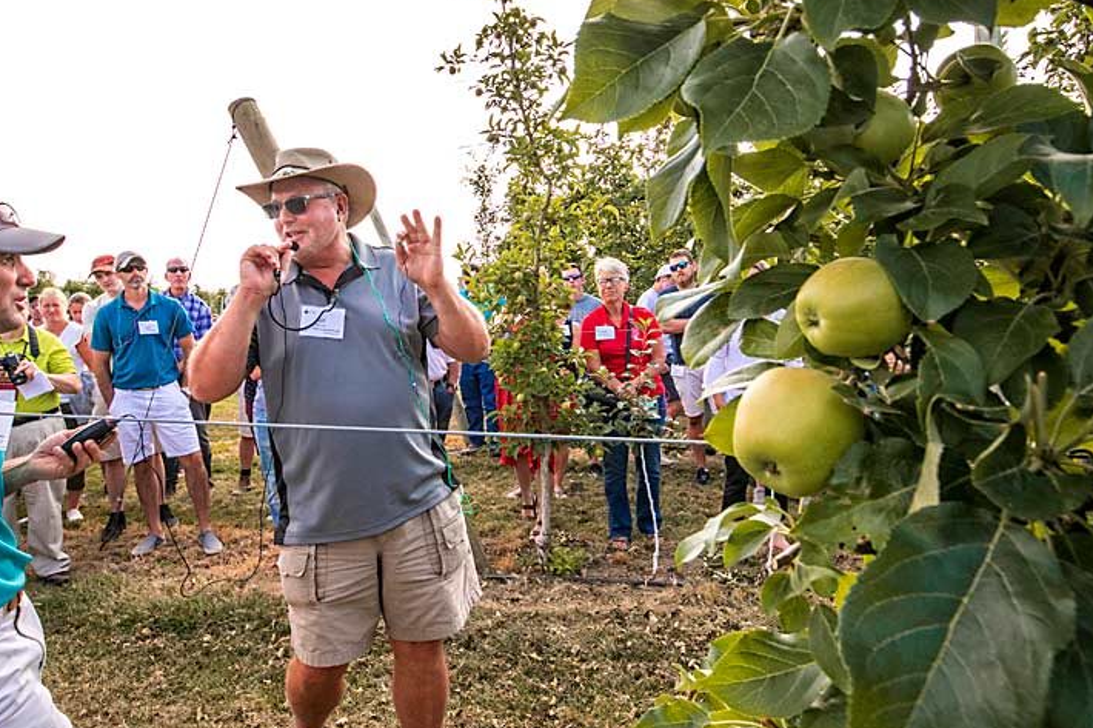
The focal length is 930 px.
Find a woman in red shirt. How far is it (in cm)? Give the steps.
Location: (633, 385)
Endpoints: (615, 259), (627, 548)
Size in pixels = sqrt((627 - 615)**2 + (548 - 259)**2) = 289 px
True size ~ 139.4 cm
Depth = focal length * true size / size in pixels = 930 * 139.4 / 289 = 448.6 cm
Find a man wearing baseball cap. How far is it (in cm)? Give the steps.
Location: (151, 396)
Endpoints: (123, 251), (203, 553)
Size in pixels = sqrt((203 - 123)**2 + (553 - 251)**2) = 312 px
True size ~ 145.8 cm
Depth = focal length * true size / size in pixels = 930 * 145.8 / 312 = 434.6 cm
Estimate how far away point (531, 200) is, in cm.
408.3
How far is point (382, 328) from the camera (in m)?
2.209
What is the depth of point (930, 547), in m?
0.686
